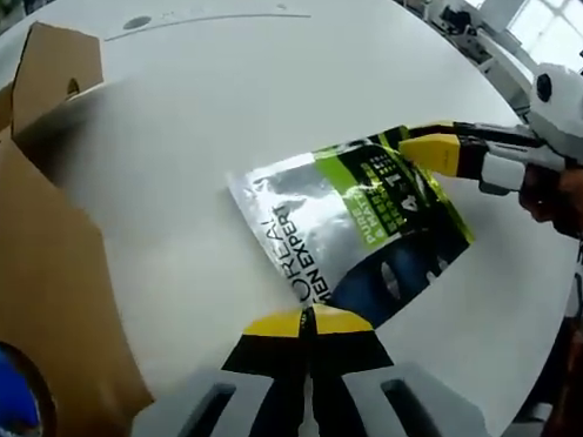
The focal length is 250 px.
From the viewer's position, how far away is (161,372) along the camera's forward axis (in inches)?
3.81

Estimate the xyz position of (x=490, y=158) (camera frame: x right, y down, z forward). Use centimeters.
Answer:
(12.7, -3.6, 11.8)

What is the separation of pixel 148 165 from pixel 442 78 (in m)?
0.402

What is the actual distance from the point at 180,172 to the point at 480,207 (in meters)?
0.253

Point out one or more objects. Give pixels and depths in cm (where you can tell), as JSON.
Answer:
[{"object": "big white table", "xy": [208, 103], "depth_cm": 16.7}, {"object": "brown cardboard shoe box", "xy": [32, 280]}, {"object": "silver-and-green pouch", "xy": [355, 234], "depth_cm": 14.6}]

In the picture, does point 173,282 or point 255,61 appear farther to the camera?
point 255,61

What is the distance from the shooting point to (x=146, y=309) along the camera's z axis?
0.108m

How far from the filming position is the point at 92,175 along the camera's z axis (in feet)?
0.413

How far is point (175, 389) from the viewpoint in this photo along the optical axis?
0.095m

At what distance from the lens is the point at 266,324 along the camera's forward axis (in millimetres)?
93

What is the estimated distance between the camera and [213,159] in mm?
150

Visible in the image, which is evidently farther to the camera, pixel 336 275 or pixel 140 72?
pixel 140 72

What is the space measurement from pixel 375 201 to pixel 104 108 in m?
0.224

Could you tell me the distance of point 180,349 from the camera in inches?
4.12

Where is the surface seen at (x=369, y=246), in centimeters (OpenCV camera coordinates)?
(4.7, 1.7, 14.5)

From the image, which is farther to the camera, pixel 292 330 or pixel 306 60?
pixel 306 60

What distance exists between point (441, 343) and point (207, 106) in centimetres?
23.9

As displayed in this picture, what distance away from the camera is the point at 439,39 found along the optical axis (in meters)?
0.407
